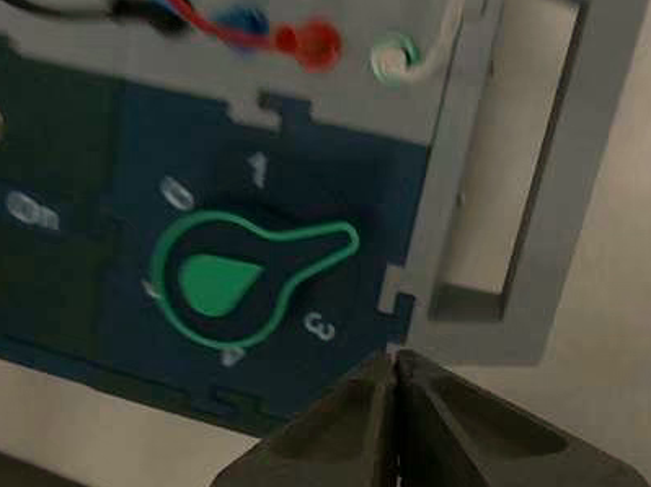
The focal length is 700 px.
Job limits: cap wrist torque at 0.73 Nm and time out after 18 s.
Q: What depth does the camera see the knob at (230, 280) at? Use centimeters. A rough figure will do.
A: It's 20 centimeters away.
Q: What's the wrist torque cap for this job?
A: 0.73 Nm
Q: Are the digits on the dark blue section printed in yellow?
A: No, the digits there are white.
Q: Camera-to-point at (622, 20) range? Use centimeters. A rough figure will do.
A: 18 centimeters or so.
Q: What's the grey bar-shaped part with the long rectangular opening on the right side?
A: It looks like a handle on the side of the panel.
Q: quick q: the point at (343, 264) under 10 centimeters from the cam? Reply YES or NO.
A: NO.
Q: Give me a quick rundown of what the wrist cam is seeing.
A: The camera looks down at a panel made of interlocking grey, dark blue and dark green pieces, with a dial-like green shape ringed by white digits. Some cables run along the top and a grey handle-like frame sits on the right. Dark gripper fingers poke in at the bottom, over a pale surface.
